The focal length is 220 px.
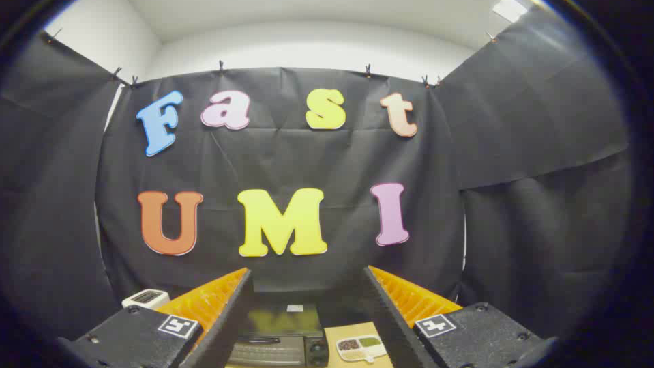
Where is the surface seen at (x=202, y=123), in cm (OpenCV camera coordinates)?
(-56.0, -32.6, 87.4)

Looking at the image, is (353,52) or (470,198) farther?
(353,52)

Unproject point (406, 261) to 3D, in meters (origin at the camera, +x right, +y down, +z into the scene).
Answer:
(0.359, 0.389, 0.890)

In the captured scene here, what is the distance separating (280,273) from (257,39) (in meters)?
1.583

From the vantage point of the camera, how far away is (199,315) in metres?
0.074

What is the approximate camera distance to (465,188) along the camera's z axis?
986mm

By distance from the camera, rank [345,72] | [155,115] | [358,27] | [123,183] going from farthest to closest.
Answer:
[358,27] > [345,72] > [155,115] > [123,183]

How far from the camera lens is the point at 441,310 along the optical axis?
0.080 meters

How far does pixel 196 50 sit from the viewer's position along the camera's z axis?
3.428 feet

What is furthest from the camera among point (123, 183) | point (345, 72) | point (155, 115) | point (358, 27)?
point (358, 27)

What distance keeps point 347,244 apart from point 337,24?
176.1 centimetres

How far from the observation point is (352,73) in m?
1.125

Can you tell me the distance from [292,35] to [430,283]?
1.887m

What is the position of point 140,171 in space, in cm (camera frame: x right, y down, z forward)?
(-83.9, -7.4, 75.3)

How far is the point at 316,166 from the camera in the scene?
0.934 m

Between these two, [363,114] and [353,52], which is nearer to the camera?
[363,114]

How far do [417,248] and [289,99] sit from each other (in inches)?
39.03

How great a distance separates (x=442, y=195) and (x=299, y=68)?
1059 millimetres

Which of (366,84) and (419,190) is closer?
(419,190)

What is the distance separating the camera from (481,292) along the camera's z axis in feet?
2.422

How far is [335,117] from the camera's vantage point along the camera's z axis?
101.4 cm

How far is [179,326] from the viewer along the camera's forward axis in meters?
0.055

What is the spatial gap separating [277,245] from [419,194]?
674mm
